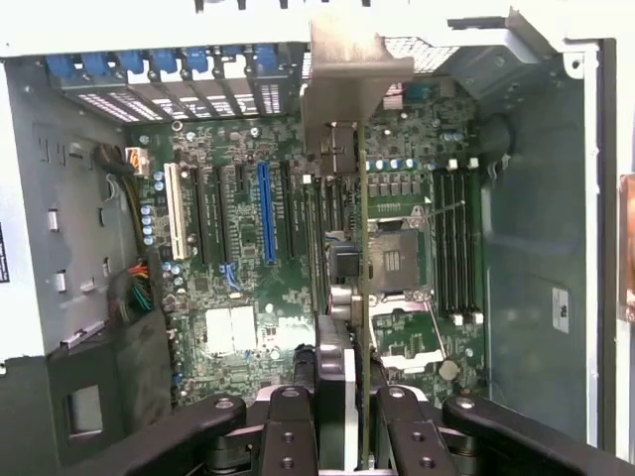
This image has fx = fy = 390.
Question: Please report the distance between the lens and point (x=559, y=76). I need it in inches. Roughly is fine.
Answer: 10 in

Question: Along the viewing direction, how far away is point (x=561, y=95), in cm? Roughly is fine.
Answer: 25 cm

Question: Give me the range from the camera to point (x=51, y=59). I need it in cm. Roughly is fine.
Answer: 23 cm

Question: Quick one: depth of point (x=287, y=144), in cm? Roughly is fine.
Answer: 36 cm

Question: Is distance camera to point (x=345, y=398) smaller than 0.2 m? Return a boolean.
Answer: true

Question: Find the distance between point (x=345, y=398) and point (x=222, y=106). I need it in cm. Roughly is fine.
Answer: 28 cm

